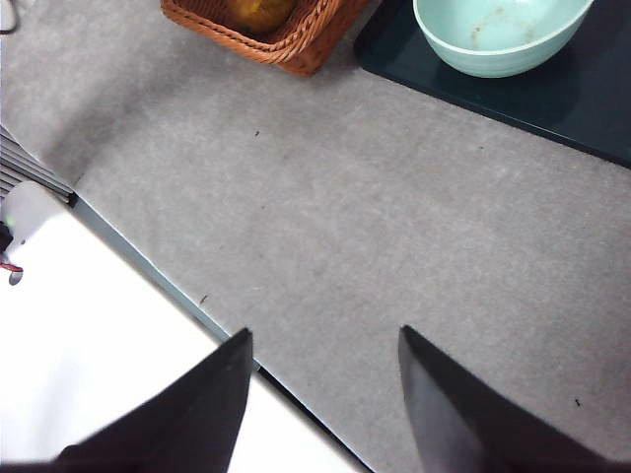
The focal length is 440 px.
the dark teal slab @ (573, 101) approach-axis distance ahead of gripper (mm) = 224
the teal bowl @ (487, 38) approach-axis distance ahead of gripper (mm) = 284
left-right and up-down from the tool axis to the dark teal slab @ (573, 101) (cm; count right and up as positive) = [+18, +5]
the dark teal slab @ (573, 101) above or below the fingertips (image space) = above
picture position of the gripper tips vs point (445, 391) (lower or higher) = higher
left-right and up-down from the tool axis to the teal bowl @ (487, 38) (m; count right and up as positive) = [+0.13, +0.09]
